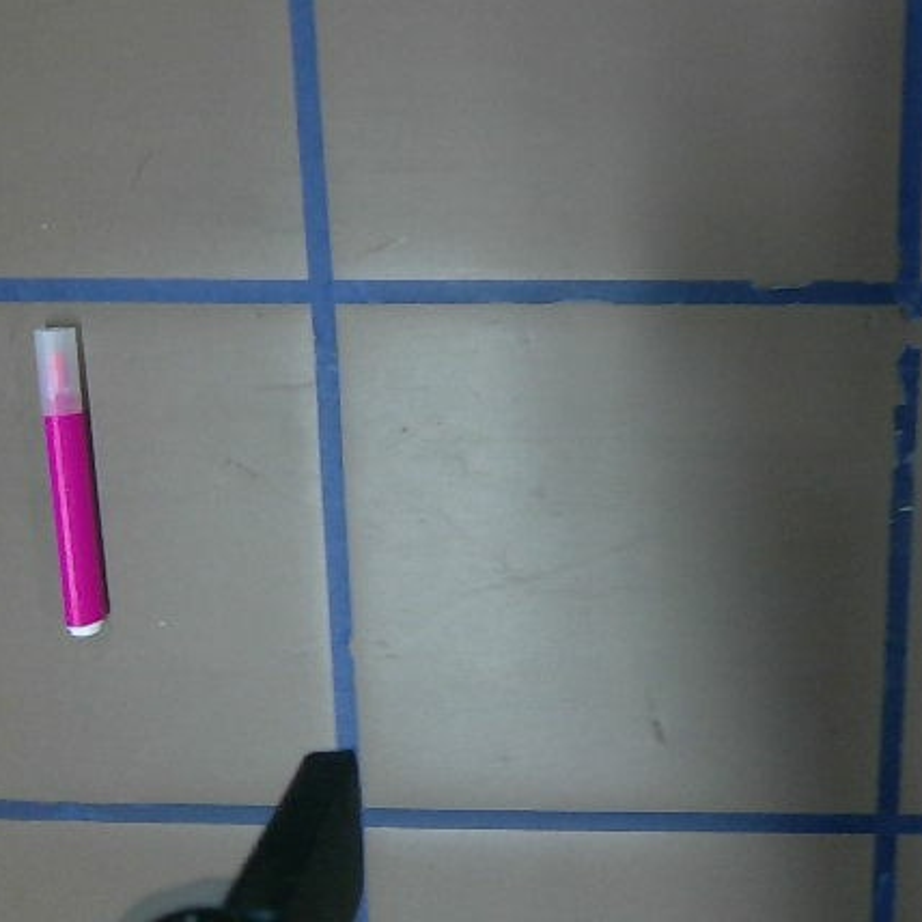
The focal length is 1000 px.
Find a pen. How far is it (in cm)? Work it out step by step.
Position in the image: (76, 481)
Edges: (55, 325), (89, 633)
Size in pixels = √((89 − 55)² + (633 − 325)²) = 310 px
True size ≈ 13.3 cm
Depth = focal length × true size / size in pixels = 1000 × 13.3 / 310 = 42.9 cm
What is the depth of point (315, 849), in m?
0.12
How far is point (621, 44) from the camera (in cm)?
39.0
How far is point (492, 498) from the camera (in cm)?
42.7
